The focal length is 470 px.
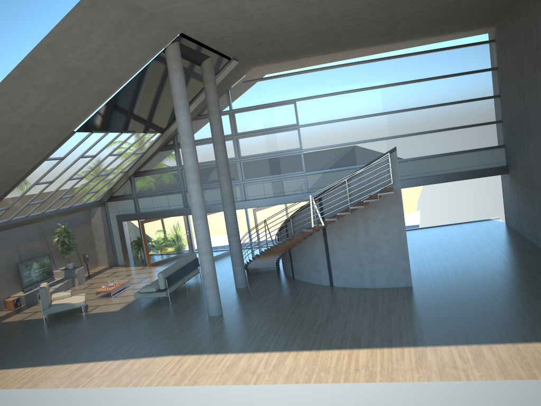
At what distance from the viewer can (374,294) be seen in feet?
39.4

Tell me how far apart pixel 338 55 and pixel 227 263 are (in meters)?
8.85

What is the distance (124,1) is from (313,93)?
371 inches

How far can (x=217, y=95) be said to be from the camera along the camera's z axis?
13.9 m

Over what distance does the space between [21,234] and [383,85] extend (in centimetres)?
1421

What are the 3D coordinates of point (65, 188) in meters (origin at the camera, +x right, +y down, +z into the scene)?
(-6.92, -0.47, 15.79)

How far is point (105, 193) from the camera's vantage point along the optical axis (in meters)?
19.4

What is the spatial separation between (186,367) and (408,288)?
5994 mm

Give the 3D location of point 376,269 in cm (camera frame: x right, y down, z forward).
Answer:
(279, 176, 1235)

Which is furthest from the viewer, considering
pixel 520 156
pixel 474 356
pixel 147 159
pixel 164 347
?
pixel 147 159

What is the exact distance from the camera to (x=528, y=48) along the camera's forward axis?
13000 millimetres

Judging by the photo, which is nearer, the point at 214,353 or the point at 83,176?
the point at 214,353

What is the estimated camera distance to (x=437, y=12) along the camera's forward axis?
13.1 m

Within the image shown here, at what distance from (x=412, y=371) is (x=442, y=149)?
11.1m

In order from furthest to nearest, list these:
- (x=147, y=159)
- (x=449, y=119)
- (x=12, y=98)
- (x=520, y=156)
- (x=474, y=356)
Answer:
(x=147, y=159) → (x=449, y=119) → (x=520, y=156) → (x=12, y=98) → (x=474, y=356)

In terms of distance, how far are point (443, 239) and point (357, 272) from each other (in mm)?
5672

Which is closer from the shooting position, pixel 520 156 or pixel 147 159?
pixel 520 156

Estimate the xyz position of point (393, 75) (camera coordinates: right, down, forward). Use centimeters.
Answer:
(444, -460, 1688)

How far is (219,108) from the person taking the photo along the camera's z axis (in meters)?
13.9

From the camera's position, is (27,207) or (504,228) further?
(504,228)

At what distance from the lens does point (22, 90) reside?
30.2ft

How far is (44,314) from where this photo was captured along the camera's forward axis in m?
13.7

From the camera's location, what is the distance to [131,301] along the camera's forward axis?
14.6m
